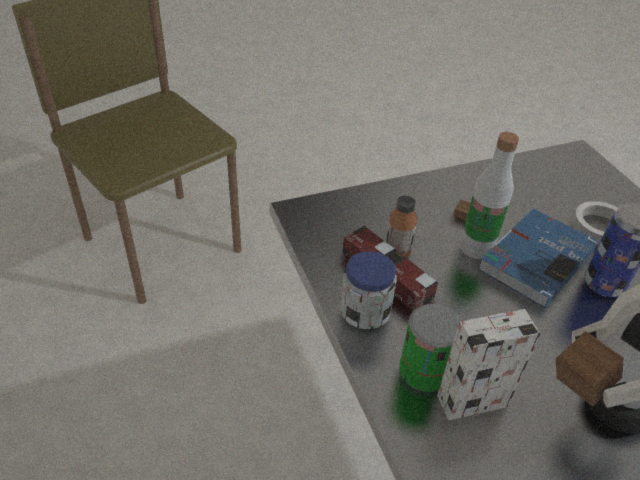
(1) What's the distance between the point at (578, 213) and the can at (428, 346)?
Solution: 50.8 centimetres
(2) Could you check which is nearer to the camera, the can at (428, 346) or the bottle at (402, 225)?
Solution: the can
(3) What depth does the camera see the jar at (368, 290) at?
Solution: 90.3 centimetres
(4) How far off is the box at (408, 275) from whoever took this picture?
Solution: 99.8 centimetres
